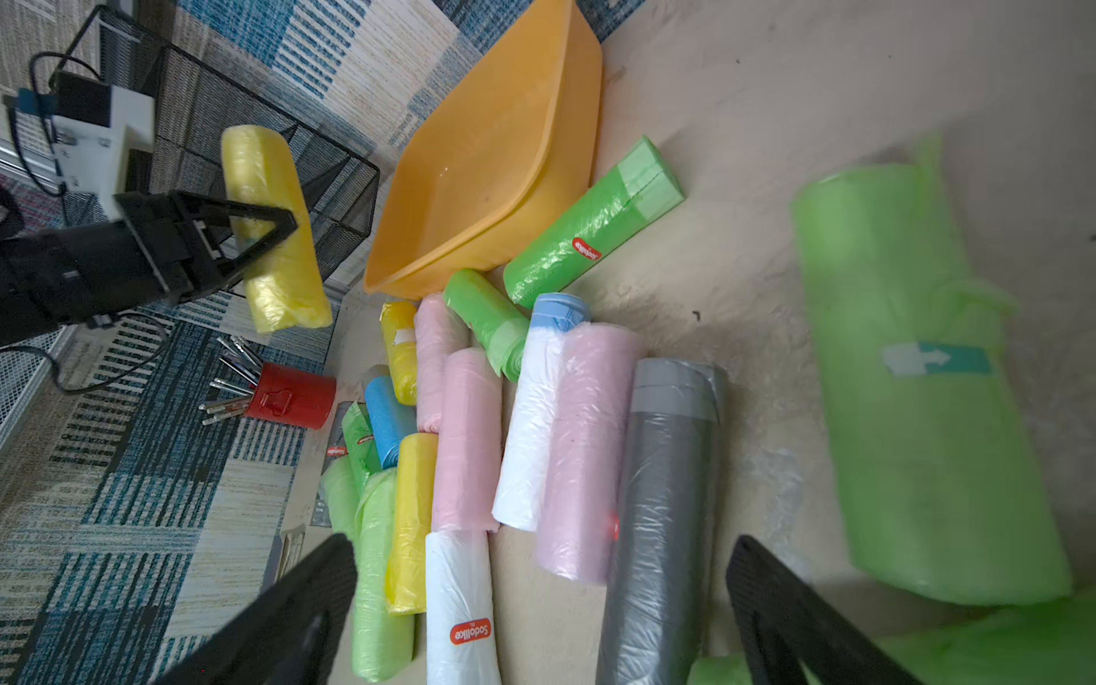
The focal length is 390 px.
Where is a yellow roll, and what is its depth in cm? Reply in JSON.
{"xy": [405, 581], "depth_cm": 29.7}
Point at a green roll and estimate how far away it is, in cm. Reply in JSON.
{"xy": [637, 191], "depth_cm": 25.4}
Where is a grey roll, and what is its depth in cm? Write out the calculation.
Pixel: (648, 650)
Opposite edges: (618, 519), (709, 531)
Apparent size = √((709 − 618)² + (531 − 519)²) = 92 px
Physical size ≈ 4.1 cm
Depth = focal length × physical size ÷ apparent size = 390 × 4.1 ÷ 92 = 17.4 cm
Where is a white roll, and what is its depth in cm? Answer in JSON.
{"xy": [462, 660], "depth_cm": 24.2}
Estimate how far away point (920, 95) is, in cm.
19.0
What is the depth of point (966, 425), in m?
0.115
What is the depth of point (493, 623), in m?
0.267
